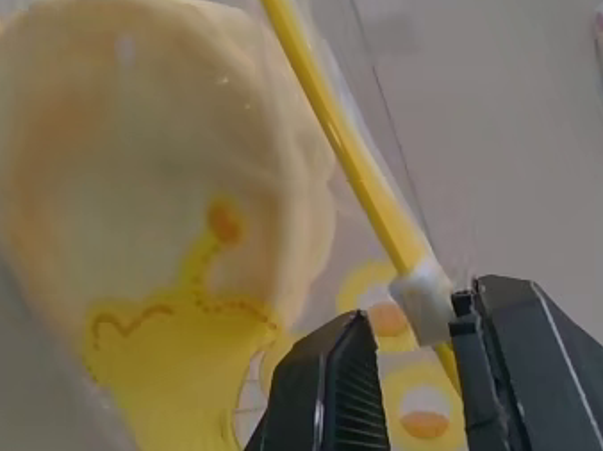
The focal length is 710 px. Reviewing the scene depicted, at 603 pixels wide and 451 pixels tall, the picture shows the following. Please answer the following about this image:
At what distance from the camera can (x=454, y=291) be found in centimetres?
9.1

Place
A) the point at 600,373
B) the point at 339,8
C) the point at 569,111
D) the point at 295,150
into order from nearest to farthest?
the point at 600,373 < the point at 295,150 < the point at 339,8 < the point at 569,111

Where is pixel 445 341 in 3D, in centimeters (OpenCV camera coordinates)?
(1.8, 1.5, 8.7)

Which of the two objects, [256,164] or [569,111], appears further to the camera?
[569,111]

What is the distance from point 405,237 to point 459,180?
22.4cm

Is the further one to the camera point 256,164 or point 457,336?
point 256,164

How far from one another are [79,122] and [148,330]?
0.051m

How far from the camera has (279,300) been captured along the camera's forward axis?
0.491 feet

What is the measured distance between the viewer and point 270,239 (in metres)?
0.141

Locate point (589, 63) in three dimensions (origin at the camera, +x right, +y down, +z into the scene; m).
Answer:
(0.172, -0.097, 0.411)

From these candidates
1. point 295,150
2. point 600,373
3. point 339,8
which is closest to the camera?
point 600,373

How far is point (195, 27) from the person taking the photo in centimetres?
13.2

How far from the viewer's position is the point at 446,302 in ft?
0.289

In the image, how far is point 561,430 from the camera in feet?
0.199

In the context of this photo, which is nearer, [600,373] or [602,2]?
[600,373]

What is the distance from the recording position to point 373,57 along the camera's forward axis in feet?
0.972

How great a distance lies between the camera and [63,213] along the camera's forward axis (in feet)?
0.561

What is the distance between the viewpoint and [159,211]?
0.145m

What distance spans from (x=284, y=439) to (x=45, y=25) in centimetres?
10.7

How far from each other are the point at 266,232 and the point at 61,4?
5.9 centimetres

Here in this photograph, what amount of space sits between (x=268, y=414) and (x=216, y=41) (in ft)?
0.259

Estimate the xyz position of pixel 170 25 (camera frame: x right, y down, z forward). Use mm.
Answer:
(-24, -36, 132)

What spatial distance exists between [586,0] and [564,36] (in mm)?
45
